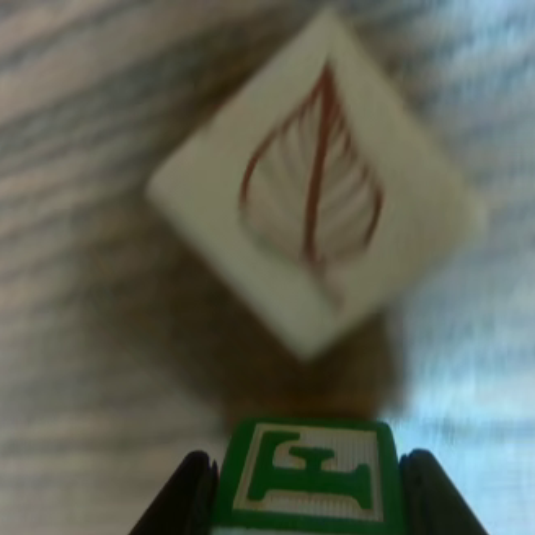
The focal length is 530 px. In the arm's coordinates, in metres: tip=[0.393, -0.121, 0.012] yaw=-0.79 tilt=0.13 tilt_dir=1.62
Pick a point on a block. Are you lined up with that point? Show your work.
Block: pixel (307, 514)
Going straight down, the gripper lands at: (295, 482)
Error right in the image: about 0.003 m
Error up in the image: about 0.008 m (measured in the arm's xy plane; from this camera angle, the point appears below the landing spot)
Image right, in the arm's axes = (cos(yaw), sin(yaw)) = (cos(-0.79), sin(-0.79)) = (0.704, -0.710)
Image up, in the arm's axes = (-sin(yaw), cos(yaw)) = (0.710, 0.704)
Move = error right * image right + error up * image up = 0.003 * (0.704, -0.710) + 0.008 * (0.710, 0.704) = (0.008, 0.004) m
Target = tip + move = (0.393, -0.121) + (0.008, 0.004) = (0.401, -0.117) m
Distance to move = sqrt(0.008^2 + 0.004^2) = 0.009 m
Lined up (within 0.02 m)? 0.009 < 0.02, so yes
